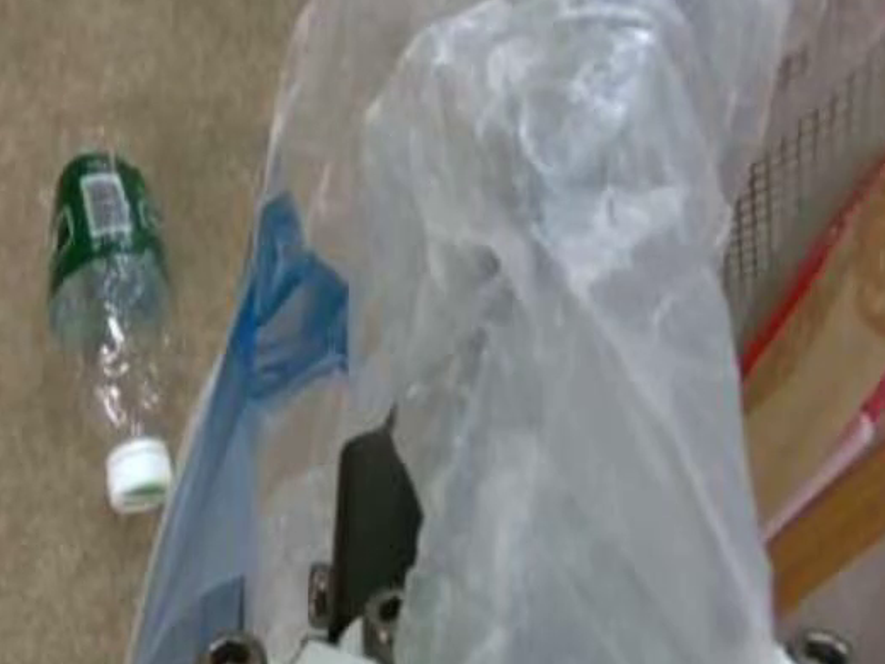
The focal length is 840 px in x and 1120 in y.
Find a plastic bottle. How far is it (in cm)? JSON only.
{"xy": [109, 280], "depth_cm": 40.6}
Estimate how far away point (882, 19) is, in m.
0.145
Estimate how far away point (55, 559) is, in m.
0.398
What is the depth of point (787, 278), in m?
0.152
